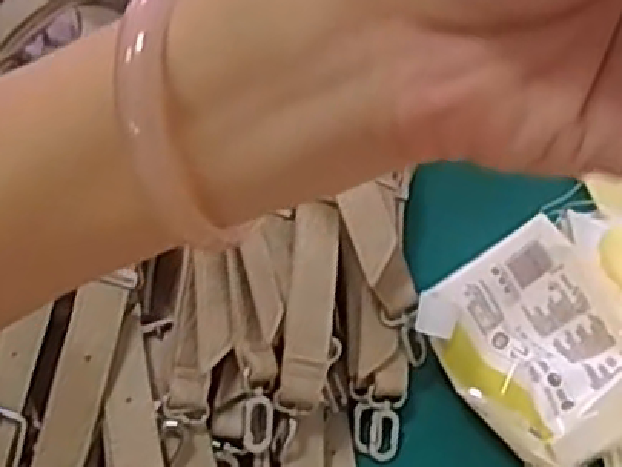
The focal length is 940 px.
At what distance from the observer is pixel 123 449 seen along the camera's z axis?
46.5 centimetres

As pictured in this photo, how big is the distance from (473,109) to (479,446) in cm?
40.1

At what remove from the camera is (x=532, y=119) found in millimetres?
170

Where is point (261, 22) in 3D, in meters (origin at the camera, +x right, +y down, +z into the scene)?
(-0.009, -0.040, 0.178)

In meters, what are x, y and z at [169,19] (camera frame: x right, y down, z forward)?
(-0.029, -0.043, 0.191)

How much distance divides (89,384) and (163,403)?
3.9cm

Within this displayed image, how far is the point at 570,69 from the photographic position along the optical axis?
0.172 meters

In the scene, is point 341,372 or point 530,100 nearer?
point 530,100

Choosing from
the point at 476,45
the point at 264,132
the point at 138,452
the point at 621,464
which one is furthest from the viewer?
the point at 621,464

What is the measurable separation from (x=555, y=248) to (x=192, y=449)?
0.234 m

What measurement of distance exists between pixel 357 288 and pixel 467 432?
0.106 meters

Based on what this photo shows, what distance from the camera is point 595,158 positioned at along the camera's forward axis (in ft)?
0.572

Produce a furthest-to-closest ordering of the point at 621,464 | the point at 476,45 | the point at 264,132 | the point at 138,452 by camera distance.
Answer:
the point at 621,464 → the point at 138,452 → the point at 264,132 → the point at 476,45

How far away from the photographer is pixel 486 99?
6.59 inches

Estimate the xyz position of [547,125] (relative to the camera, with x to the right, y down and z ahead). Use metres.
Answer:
(0.043, -0.020, 0.170)

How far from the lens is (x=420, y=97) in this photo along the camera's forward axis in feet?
0.552

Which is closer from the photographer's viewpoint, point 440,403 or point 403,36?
point 403,36

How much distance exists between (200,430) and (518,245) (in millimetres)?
208

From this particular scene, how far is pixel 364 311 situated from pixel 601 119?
36.4cm

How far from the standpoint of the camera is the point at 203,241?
0.718 ft

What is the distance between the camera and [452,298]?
528 millimetres

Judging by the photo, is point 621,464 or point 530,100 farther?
point 621,464

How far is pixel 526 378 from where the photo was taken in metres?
0.514
